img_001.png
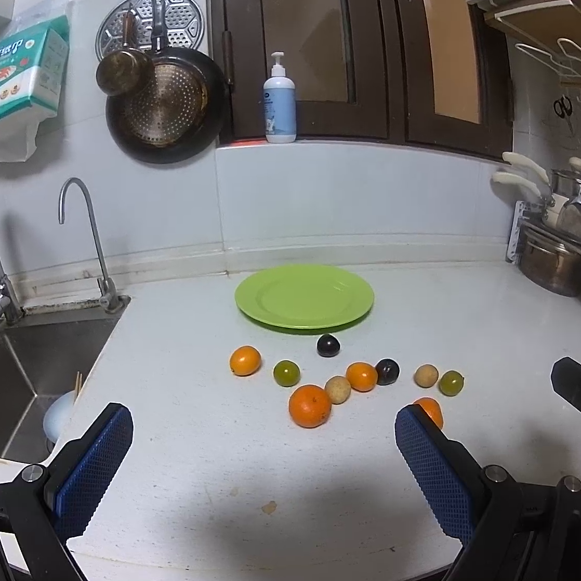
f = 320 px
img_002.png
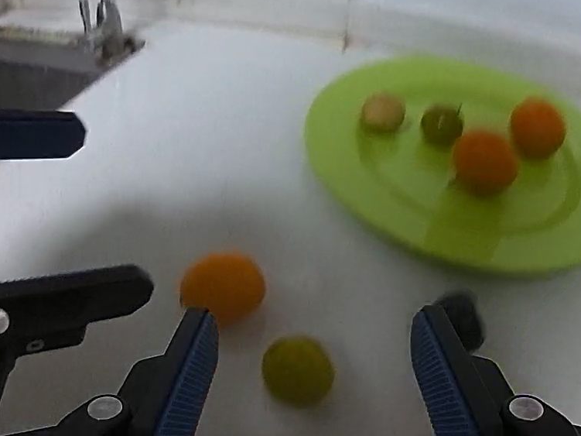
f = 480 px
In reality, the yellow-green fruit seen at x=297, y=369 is 29mm wide.
